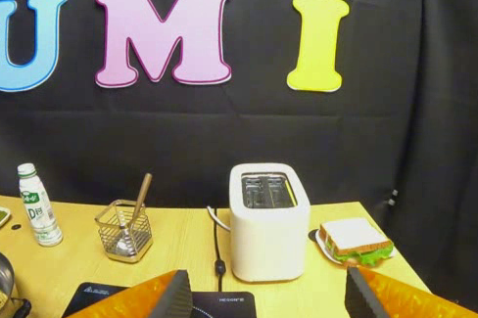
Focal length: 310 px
distance the toaster at x=268, y=220 to the sandwich at x=357, y=240 - 199 mm
viewer distance to the sandwich at x=357, y=240 - 534 mm
the toaster at x=268, y=220 width (real) - 120 mm
